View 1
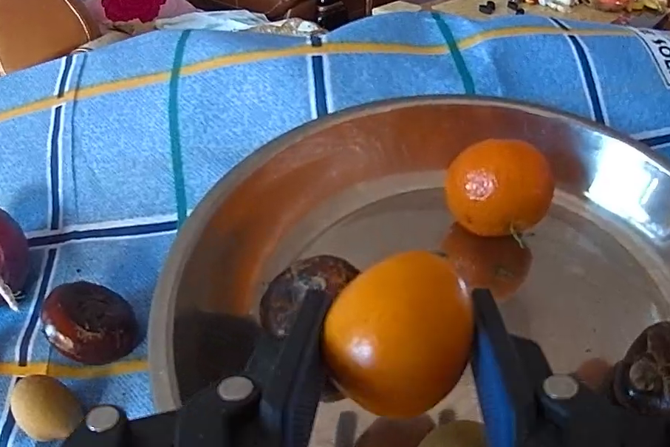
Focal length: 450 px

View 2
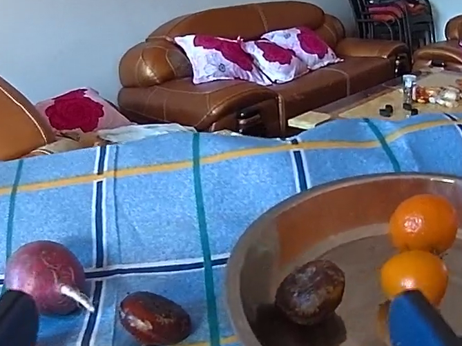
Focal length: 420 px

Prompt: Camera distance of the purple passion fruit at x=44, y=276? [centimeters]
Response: 23.8 cm

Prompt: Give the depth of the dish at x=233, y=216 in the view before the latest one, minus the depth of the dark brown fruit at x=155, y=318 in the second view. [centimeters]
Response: -4.3 cm

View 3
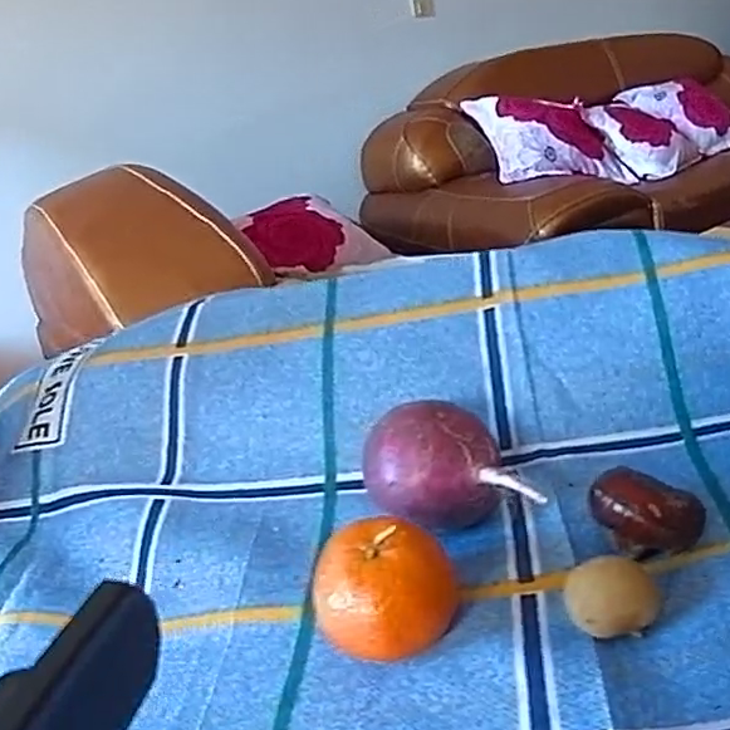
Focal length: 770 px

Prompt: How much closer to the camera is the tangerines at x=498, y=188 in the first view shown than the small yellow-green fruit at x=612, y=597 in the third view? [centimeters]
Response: 4.1 cm

